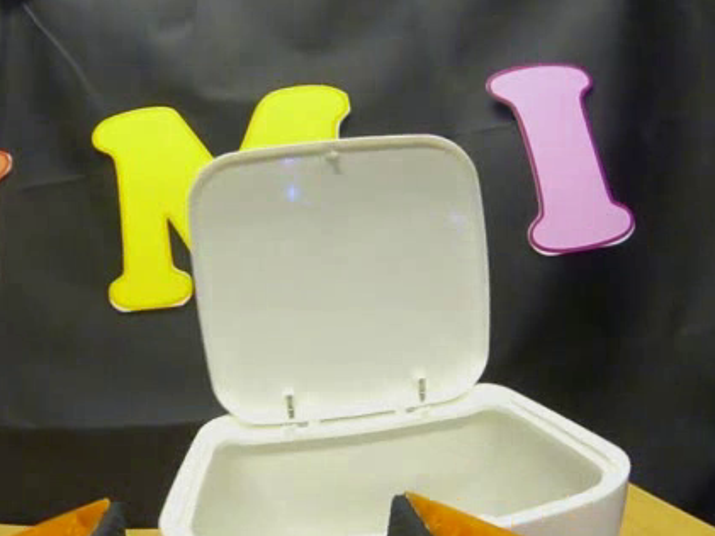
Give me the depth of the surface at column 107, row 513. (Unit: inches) Approximately 5 inches.
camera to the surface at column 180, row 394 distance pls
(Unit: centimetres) Approximately 60 centimetres.
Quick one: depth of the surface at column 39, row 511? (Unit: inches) Around 22 inches.
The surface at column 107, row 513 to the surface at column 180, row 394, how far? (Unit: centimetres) roughly 51 centimetres
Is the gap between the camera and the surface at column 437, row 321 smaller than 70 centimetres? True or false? true
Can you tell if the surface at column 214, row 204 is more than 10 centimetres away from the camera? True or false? true
